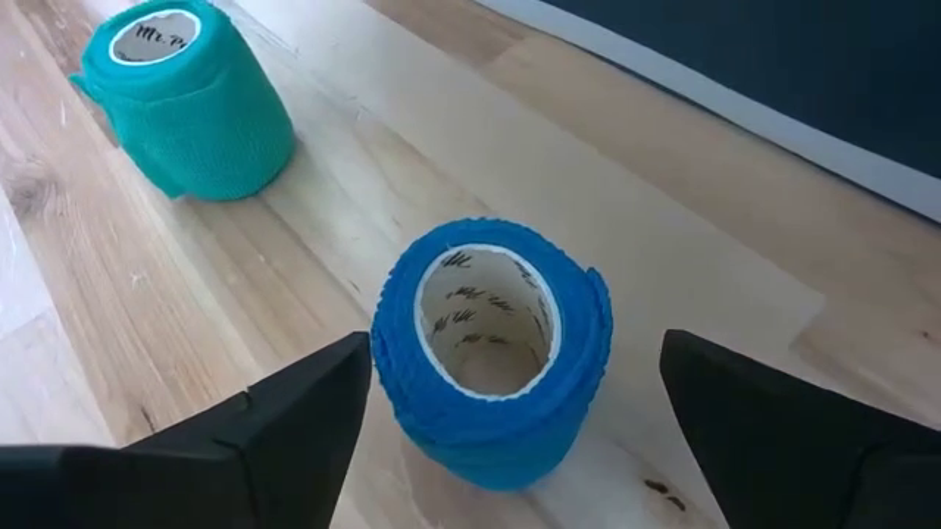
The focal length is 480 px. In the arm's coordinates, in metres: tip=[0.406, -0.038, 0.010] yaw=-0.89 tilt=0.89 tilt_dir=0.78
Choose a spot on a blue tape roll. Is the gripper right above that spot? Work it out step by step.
Blue tape roll: at (493, 350)
Where the gripper would land: (522, 384)
Error right in the picture: about -0.007 m
Error up in the picture: about 0.010 m
Picture right, in the arm's axes = (cos(yaw), sin(yaw)) = (cos(-0.89), sin(-0.89)) = (0.629, -0.777)
Picture up, in the arm's axes = (-sin(yaw), cos(yaw)) = (0.777, 0.629)
Move = error right * picture right + error up * picture up = -0.007 * (0.629, -0.777) + 0.010 * (0.777, 0.629) = (0.003, 0.012) m
Goal = tip + move = (0.406, -0.038) + (0.003, 0.012) = (0.409, -0.026) m
Length of the move = sqrt(0.003^2 + 0.012^2) = 0.012 m
Lined up (within 0.02 m)? 0.012 < 0.02, so yes
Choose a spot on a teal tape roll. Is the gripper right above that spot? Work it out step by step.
Teal tape roll: at (184, 100)
Where the gripper would land: (522, 384)
Error right in the picture: about -0.097 m
Error up in the picture: about 0.076 m
Picture right, in the arm's axes = (cos(yaw), sin(yaw)) = (cos(-0.89), sin(-0.89)) = (0.629, -0.777)
Picture up, in the arm's axes = (-sin(yaw), cos(yaw)) = (0.777, 0.629)
Move = error right * picture right + error up * picture up = -0.097 * (0.629, -0.777) + 0.076 * (0.777, 0.629) = (-0.002, 0.123) m
Goal = tip + move = (0.406, -0.038) + (-0.002, 0.123) = (0.404, 0.085) m
Length of the move = sqrt((-0.002)^2 + 0.123^2) = 0.123 m
Lined up (within 0.02 m)? 0.123 >= 0.02, so no
